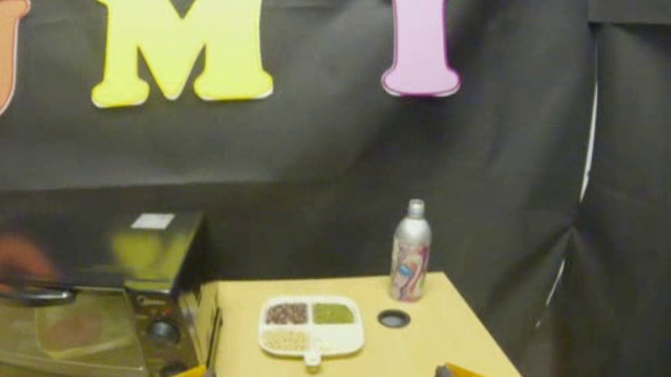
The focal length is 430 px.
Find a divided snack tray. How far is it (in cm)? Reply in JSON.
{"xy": [310, 325], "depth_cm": 63.2}
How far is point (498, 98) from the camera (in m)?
0.77
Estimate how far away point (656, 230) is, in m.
0.61
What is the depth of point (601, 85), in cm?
71.8
